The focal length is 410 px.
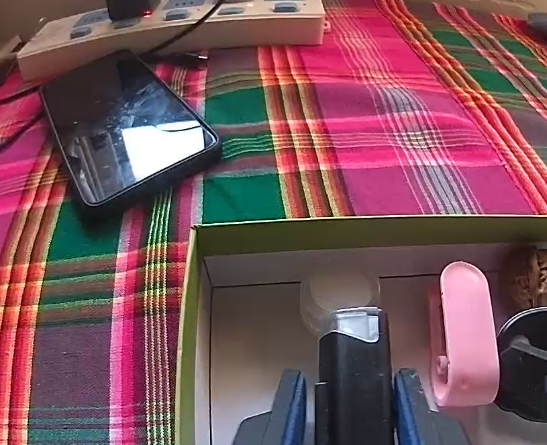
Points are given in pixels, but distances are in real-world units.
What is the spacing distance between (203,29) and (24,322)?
0.230 metres

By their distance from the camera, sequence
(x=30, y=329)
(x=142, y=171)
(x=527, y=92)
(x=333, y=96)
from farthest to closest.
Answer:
(x=527, y=92), (x=333, y=96), (x=142, y=171), (x=30, y=329)

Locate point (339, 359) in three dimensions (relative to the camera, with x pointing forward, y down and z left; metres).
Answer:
(0.108, 0.037, -0.018)

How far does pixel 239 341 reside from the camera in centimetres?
14.0

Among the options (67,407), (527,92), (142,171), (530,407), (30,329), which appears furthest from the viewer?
(527,92)

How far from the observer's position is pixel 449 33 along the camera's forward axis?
0.335 metres

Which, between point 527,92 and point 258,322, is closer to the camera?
point 258,322

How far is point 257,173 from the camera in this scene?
197 mm

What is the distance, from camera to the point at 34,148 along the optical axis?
0.742 ft

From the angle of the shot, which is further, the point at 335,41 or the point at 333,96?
the point at 335,41

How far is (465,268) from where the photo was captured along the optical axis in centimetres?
12.8

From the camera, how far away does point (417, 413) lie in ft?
0.285

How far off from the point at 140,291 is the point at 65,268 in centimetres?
4.1

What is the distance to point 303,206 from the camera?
18.2 cm

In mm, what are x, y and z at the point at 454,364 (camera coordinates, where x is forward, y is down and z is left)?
(110, 42, -53)

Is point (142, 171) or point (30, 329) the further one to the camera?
point (142, 171)

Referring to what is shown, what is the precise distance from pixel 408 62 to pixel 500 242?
194 mm

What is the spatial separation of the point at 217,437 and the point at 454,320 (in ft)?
0.277

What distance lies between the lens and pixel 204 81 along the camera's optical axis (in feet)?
0.852

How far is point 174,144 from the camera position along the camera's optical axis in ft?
0.661

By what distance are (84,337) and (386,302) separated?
0.117 m

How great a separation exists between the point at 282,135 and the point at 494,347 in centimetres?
14.9

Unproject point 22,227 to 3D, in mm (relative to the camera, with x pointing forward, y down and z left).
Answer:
(183, -2, 128)
